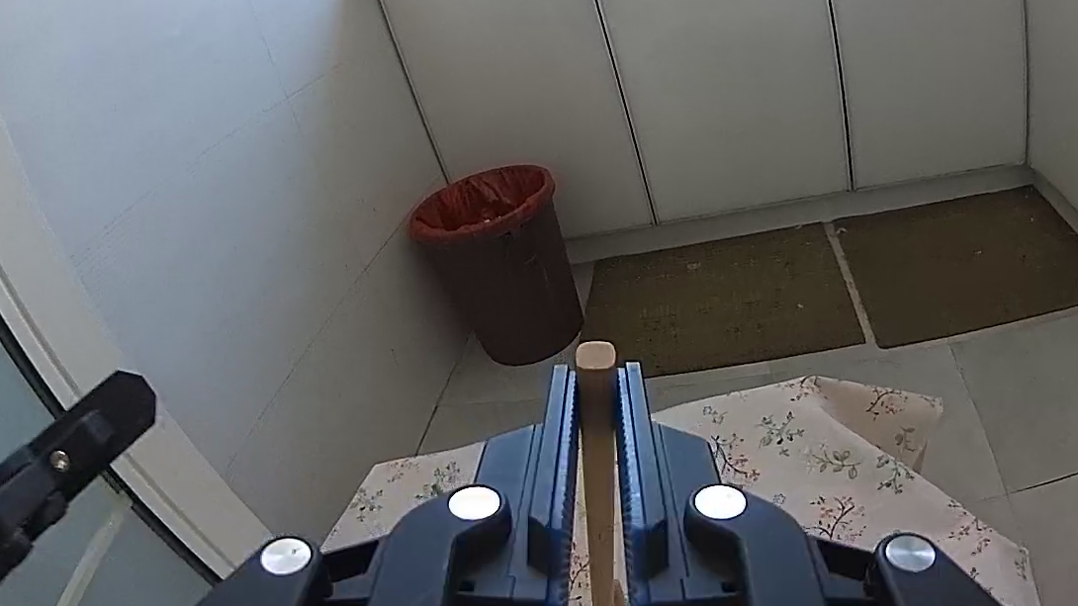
Say the depth of the red-rimmed bin. Give it in centimetres. Roughly is fine.
The red-rimmed bin sits about 95 centimetres away.
Width across the red-rimmed bin, please. Give it in centimetres. Roughly is fine.
My estimate is 22 centimetres.
Need the red-rimmed bin's length. Give it in centimetres. Roughly is fine.
37 centimetres.
